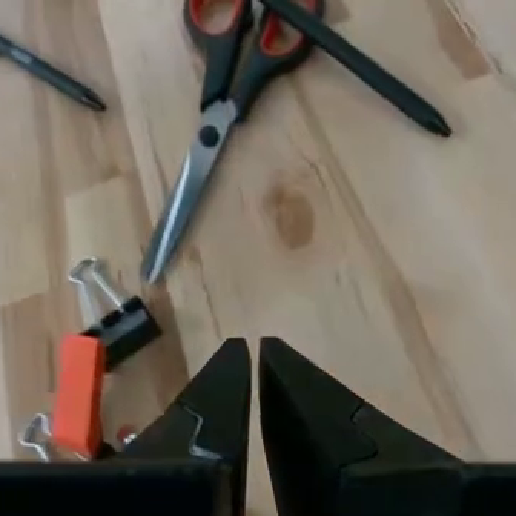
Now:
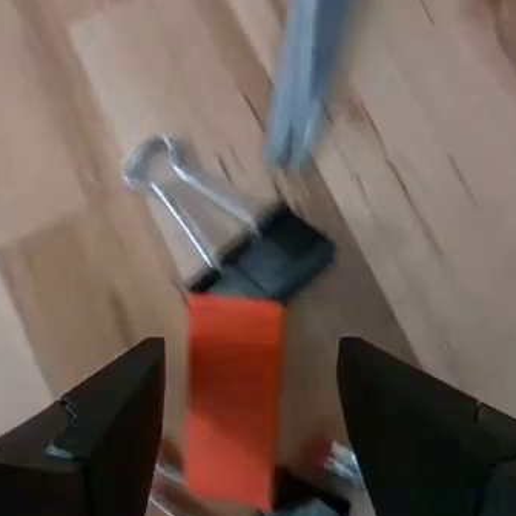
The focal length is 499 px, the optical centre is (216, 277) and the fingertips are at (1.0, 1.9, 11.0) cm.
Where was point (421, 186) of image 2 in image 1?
[218, 299]
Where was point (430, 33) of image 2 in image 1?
[242, 217]
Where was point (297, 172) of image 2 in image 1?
[154, 285]
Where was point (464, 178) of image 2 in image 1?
[242, 298]
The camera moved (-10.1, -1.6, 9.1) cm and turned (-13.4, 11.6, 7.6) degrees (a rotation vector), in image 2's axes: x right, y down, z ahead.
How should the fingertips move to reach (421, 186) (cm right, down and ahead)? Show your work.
Same point in image 1: (218, 299)
Lens distortion: small
Corrected for the turn = (218, 299) rotated by (13.4, -11.6, -7.6) degrees = (110, 187)
Disparity in x = 110 - 421 = -311 px
Pixels from centre = 110 - 216 = -106 px
Depth = (focal length × move right - pixels from centre × move ahead) / disparity = (499 × (-10.1) - (-106) × 9.1) / (-311) = (-5039.9 - (-964.6)) / (-311) = -4075.3 / (-311) = 13.1 cm
Right of the camera = (x - centre x) × depth / focal length = (421 - 216) × 13.1 / 499 = 5.4 cm
Down from the camera = (y - centre y) × depth / focal length = (186 - 277) × 13.1 / 499 = -2.4 cm
From the fingertips = (right, down, depth) - fingertips = (5.4, -2.4, 13.1) - (1.0, 1.9, 11.0) = (4.4, -4.3, 2.1) cm
If I closed now, would that point be between the fingertips? no
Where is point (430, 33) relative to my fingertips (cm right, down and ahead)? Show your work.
Same point in image 1: (242, 217)
Lens distortion: small
Corrected for the turn = (242, 217) rotated by (13.4, -11.6, -7.6) degrees = (122, 95)
Disparity in x = 122 - 430 = -308 px
Pixels from centre = 122 - 216 = -94 px
Depth = (focal length × move right - pixels from centre × move ahead) / disparity = (499 × (-10.1) - (-94) × 9.1) / (-308) = (-5039.9 - (-855.4)) / (-308) = -4184.5 / (-308) = 13.6 cm
Right of the camera = (x - centre x) × depth / focal length = (430 - 216) × 13.6 / 499 = 5.8 cm
Down from the camera = (y - centre y) × depth / focal length = (33 - 277) × 13.6 / 499 = -6.7 cm
From the fingertips = (right, down, depth) - fingertips = (5.8, -6.7, 13.6) - (1.0, 1.9, 11.0) = (4.8, -8.6, 2.6) cm
If I closed now, would that point be between the fingertips? no
